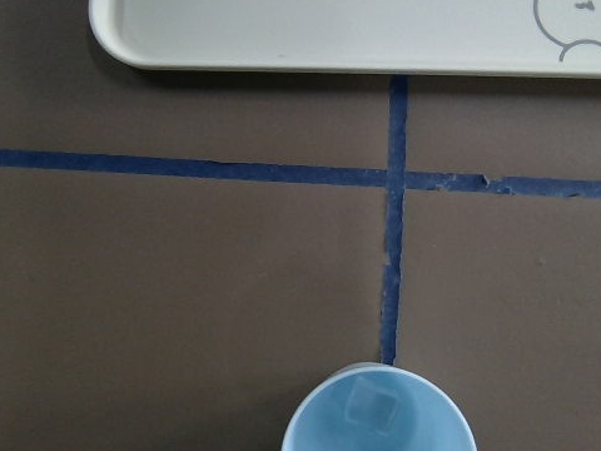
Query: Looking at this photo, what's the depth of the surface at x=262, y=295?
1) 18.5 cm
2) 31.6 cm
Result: 2
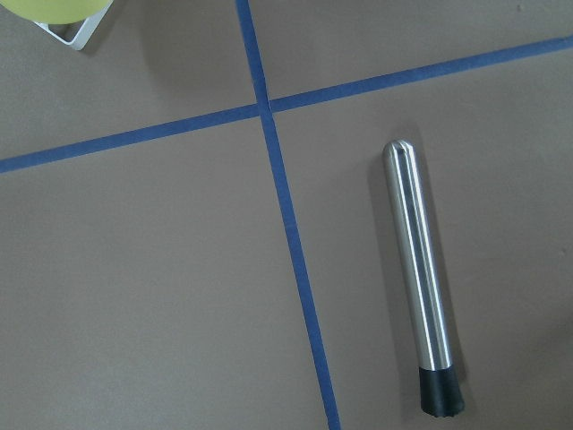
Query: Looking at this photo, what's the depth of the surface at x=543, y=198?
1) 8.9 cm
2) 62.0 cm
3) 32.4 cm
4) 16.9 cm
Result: 3
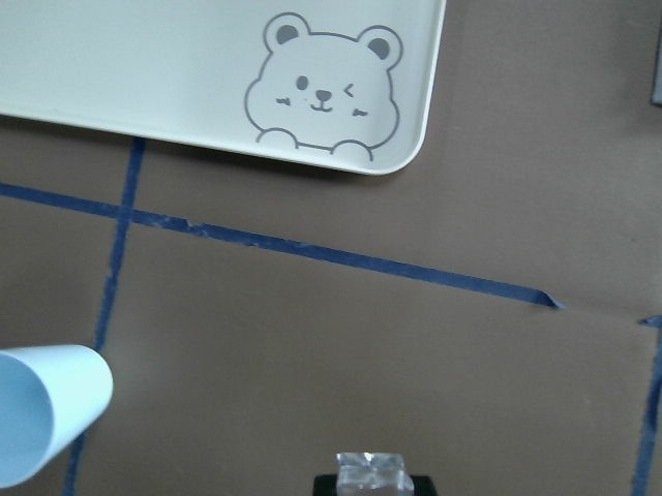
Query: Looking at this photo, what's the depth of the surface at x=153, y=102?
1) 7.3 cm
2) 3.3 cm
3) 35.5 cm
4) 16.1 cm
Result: 3
